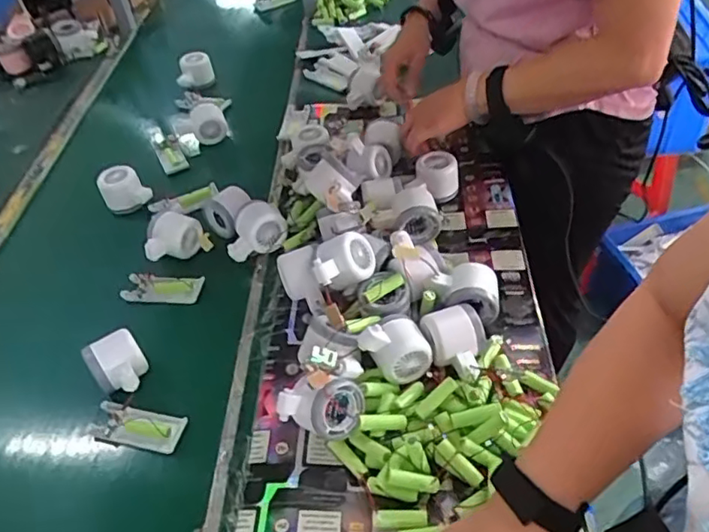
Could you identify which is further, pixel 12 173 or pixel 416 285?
pixel 12 173

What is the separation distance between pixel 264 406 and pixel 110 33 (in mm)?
1096

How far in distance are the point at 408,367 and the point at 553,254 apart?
1.784 feet

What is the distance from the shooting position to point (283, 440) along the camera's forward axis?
0.590 m

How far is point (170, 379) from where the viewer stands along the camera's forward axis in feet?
2.197

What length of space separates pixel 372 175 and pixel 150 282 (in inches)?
13.14

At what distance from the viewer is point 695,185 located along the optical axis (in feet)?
5.557

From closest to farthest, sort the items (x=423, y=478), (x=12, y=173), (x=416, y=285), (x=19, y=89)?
(x=423, y=478)
(x=416, y=285)
(x=12, y=173)
(x=19, y=89)

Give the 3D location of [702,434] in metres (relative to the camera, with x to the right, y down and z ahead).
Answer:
(0.122, 0.059, 0.206)

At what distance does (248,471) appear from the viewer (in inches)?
22.41

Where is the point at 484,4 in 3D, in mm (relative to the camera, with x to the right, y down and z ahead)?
(165, -332, 749)

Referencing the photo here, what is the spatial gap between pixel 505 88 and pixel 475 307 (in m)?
0.287

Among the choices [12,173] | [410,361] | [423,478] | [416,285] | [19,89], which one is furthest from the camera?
[19,89]

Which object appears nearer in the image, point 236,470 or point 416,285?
point 236,470

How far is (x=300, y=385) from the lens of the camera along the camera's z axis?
57.2 centimetres

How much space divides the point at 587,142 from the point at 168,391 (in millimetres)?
621

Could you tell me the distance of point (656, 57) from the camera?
643mm

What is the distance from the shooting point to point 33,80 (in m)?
1.167

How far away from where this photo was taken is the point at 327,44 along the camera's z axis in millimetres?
1137

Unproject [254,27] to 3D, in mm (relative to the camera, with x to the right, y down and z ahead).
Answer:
(-221, -528, 1305)

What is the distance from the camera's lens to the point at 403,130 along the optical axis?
0.851m

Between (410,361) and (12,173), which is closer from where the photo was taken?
(410,361)

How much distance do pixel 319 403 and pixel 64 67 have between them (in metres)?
1.018
